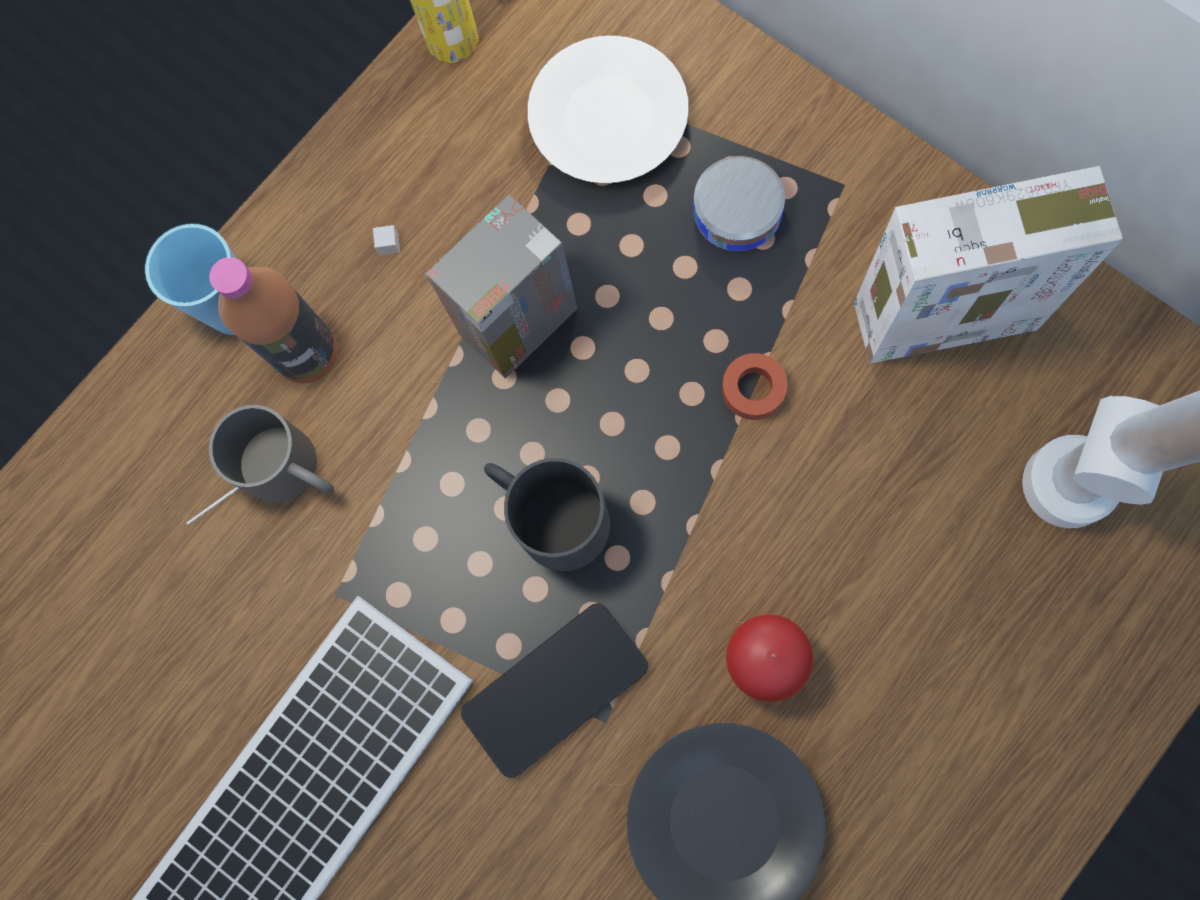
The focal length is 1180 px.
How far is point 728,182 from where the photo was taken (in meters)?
1.11

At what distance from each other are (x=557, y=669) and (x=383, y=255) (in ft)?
1.43

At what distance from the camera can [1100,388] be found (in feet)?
3.54

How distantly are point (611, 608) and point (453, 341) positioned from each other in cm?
29.6

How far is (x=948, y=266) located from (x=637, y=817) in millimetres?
521

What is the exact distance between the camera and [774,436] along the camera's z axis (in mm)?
1088

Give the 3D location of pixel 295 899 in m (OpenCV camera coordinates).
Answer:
(-0.261, 0.385, 1.010)

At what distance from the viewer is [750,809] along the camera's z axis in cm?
101.4

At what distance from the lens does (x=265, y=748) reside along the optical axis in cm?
103.7

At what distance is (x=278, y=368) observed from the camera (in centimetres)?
108.4

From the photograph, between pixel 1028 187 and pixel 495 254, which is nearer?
pixel 1028 187

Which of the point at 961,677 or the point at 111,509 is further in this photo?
the point at 111,509

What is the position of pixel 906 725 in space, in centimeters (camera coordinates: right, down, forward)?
(26.6, 23.9, 102.5)

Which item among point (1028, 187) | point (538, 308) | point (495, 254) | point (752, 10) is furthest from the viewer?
point (752, 10)

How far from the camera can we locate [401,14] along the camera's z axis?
2.22m

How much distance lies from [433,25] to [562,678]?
625 millimetres

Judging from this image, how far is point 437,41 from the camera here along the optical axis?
115.2 cm
